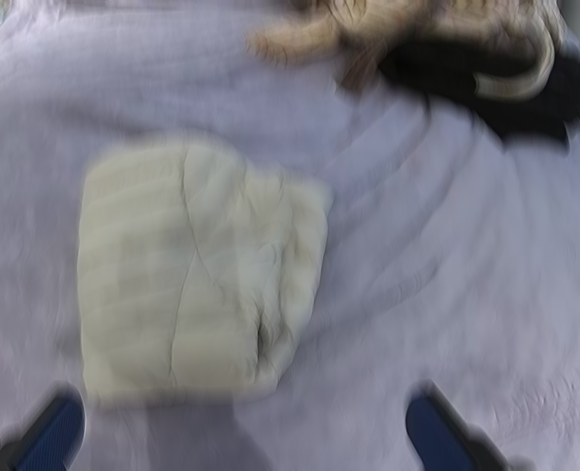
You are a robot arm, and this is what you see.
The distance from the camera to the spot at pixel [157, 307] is 341 mm.
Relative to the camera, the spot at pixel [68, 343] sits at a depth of 332 mm.
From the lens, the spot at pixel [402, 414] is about 283 mm away.
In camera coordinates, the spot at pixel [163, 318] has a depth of 333 mm.
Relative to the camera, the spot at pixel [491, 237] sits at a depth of 364 mm.
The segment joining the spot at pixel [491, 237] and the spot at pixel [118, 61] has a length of 692 mm.
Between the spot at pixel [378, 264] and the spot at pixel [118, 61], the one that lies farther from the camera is the spot at pixel [118, 61].
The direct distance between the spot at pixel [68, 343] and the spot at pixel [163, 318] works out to 113 mm.
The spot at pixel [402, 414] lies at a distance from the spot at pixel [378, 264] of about 141 mm.
